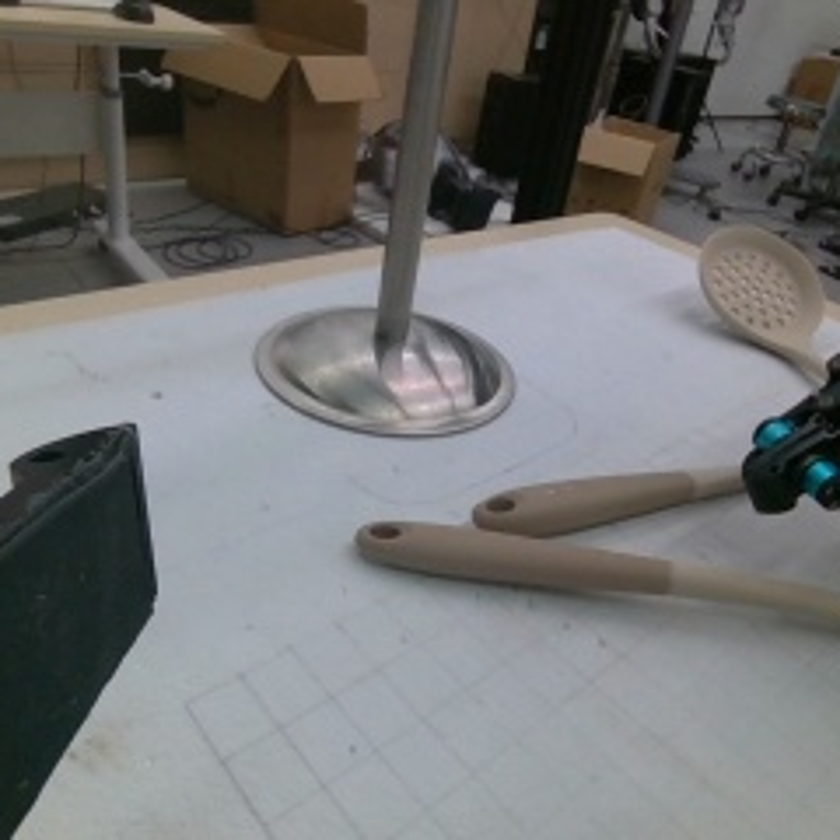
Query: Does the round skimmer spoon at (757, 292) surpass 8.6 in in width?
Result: no
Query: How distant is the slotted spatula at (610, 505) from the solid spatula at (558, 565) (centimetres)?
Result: about 5.7 cm
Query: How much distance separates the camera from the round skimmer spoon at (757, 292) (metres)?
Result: about 0.564 m
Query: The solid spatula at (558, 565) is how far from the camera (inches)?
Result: about 11.7 in
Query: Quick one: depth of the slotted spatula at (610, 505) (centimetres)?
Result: about 34.1 cm
